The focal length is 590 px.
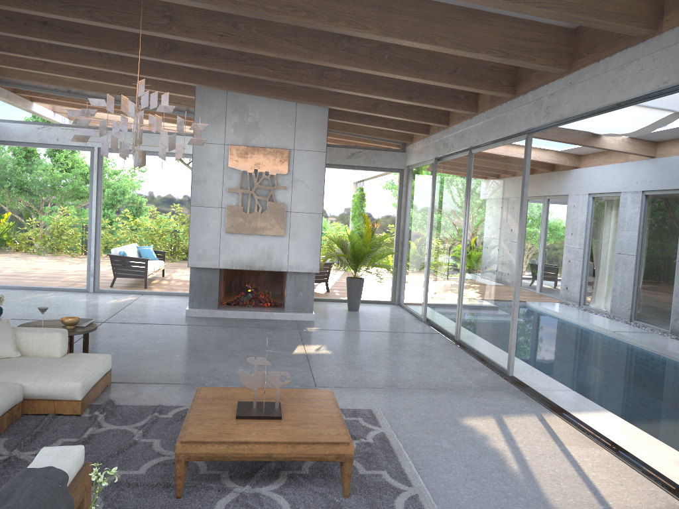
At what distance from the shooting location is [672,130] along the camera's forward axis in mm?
9673

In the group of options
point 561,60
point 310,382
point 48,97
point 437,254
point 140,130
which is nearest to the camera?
point 140,130

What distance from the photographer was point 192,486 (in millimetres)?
3553

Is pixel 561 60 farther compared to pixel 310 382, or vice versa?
pixel 310 382

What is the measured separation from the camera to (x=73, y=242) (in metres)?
10.9

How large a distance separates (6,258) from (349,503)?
962 cm

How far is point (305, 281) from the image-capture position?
946 centimetres

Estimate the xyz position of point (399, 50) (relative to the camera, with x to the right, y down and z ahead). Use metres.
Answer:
(0.64, -2.19, 6.29)

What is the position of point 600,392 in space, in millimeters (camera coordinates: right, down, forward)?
(2863, 1517, 6451)

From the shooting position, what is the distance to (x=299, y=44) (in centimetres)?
615

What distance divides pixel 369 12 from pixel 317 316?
5.72 meters

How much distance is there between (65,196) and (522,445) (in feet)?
30.6

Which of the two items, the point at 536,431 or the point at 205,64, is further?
the point at 205,64

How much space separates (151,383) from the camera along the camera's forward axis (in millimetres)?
5634

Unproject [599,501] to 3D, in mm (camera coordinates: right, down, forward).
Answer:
(1645, 1565, 3726)

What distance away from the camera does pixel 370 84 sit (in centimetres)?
744

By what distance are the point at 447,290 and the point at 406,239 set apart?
250 centimetres

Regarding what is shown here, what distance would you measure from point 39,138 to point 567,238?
1121cm

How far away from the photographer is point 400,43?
5.21 m

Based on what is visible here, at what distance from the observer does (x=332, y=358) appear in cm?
702

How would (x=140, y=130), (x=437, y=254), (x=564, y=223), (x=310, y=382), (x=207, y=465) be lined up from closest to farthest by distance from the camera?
1. (x=140, y=130)
2. (x=207, y=465)
3. (x=310, y=382)
4. (x=437, y=254)
5. (x=564, y=223)

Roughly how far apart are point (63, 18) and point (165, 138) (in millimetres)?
3352

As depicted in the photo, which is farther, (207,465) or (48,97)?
(48,97)
